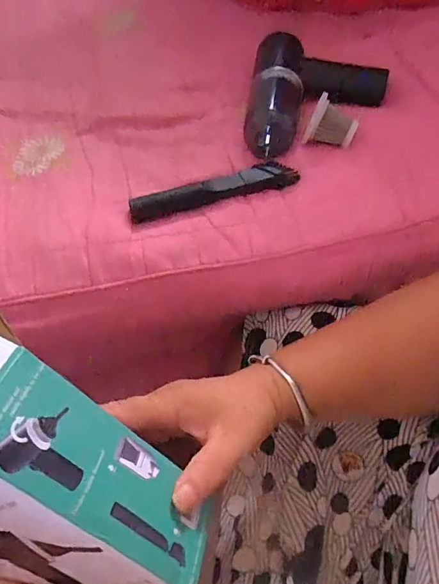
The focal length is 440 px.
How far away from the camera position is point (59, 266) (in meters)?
0.380

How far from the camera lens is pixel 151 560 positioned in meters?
0.235

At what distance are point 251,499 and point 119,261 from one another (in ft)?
0.841

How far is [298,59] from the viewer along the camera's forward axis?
0.501m

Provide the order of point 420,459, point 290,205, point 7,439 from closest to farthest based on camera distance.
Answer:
point 7,439
point 420,459
point 290,205

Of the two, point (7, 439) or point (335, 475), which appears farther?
point (335, 475)

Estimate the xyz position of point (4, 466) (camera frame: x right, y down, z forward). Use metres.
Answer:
(-0.096, 0.078, 0.197)

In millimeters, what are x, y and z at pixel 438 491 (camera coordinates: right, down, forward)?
(152, 139, 308)

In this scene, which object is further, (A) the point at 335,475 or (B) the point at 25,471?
(A) the point at 335,475

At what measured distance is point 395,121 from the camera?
47.1cm

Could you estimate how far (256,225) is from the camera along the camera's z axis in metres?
0.410

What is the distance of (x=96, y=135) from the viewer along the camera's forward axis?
0.494 m

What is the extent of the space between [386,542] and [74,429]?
0.293 meters

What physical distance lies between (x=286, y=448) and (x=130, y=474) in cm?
20.6

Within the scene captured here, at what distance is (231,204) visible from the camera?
1.354ft

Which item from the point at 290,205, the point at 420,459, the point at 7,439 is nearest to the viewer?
the point at 7,439

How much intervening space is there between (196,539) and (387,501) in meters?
0.201

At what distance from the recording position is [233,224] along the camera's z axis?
16.00 inches

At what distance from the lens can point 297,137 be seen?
0.462 metres

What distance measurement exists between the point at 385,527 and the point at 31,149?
504 mm

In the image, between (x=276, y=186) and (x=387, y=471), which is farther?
(x=276, y=186)

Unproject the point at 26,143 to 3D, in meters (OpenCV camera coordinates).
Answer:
(-0.210, -0.162, 0.484)

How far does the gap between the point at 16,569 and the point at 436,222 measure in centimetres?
44.5
